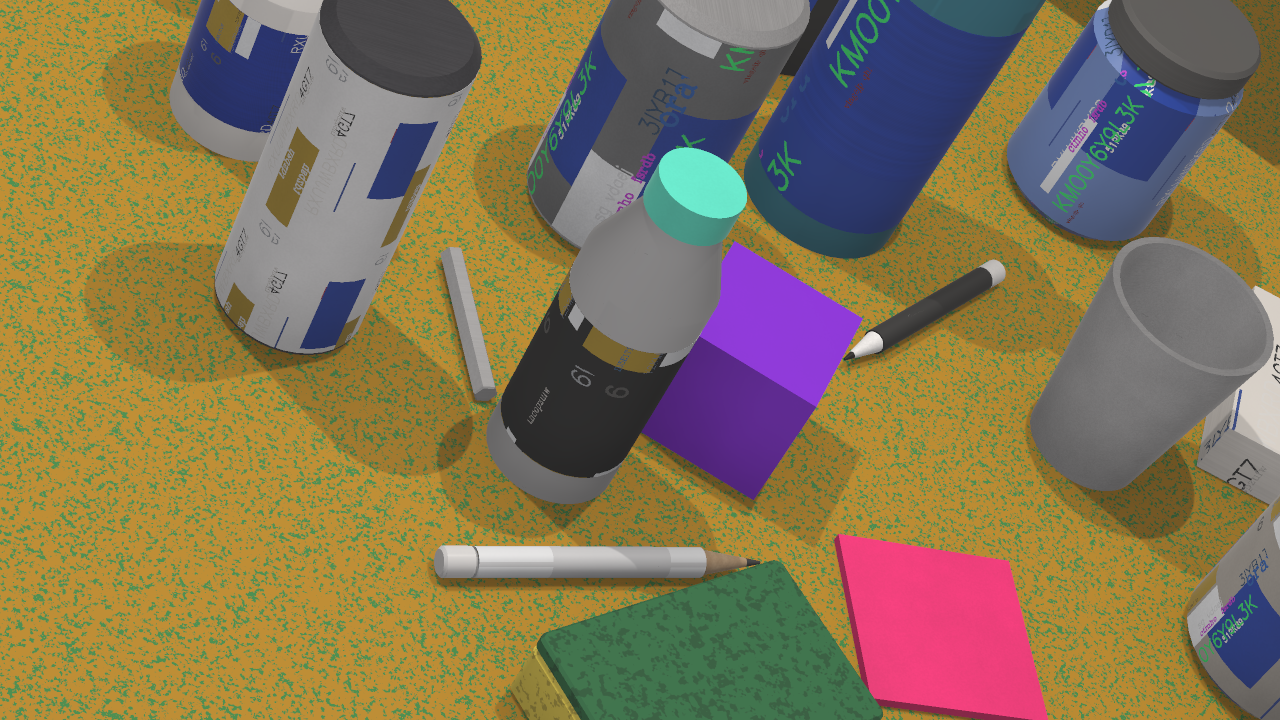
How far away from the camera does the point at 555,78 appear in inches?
40.89

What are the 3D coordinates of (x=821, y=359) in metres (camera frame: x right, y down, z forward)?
(0.063, 0.000, 0.908)

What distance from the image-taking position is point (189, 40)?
36.53 inches

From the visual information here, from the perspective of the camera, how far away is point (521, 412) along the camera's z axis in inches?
34.41

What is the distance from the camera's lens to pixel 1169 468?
102.7 centimetres

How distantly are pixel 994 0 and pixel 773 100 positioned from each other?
0.541ft

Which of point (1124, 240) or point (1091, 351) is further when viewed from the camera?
point (1124, 240)

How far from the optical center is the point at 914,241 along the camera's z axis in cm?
105.8

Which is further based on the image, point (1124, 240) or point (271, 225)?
point (1124, 240)

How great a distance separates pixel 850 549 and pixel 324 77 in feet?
0.855

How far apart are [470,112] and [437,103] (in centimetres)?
20.0

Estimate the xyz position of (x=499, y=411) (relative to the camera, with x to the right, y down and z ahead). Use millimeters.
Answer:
(-48, 18, 890)

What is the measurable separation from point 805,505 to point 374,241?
19.3cm

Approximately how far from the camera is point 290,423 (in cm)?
86.9

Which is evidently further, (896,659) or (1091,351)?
(1091,351)

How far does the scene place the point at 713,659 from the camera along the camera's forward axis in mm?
831

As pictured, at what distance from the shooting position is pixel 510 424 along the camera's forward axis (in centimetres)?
88.1
